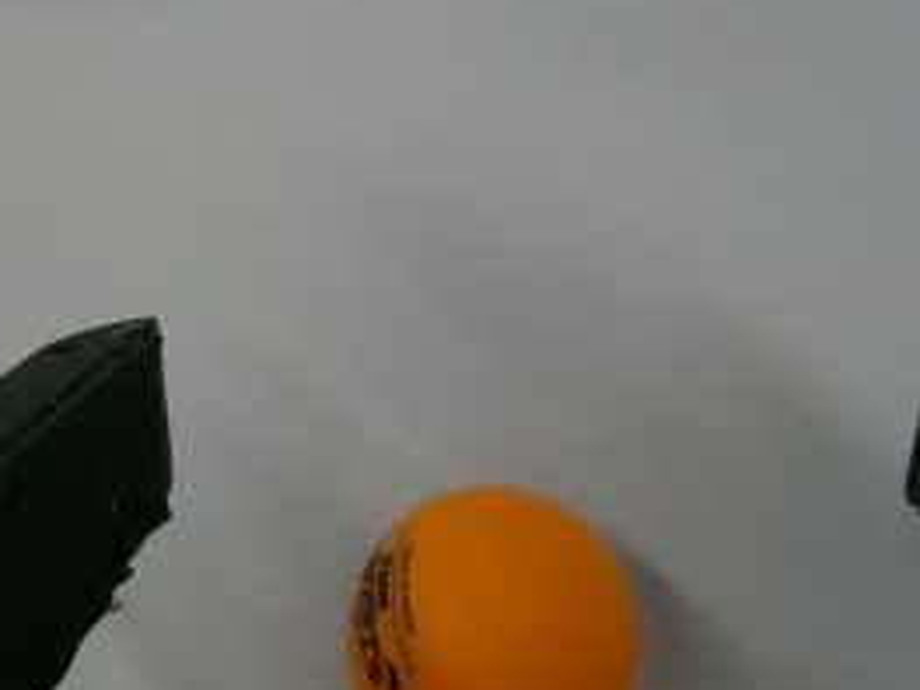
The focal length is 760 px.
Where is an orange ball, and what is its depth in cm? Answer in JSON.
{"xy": [491, 625], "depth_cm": 9.2}
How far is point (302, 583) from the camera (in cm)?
13.1
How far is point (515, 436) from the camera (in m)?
0.144
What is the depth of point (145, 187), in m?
0.184
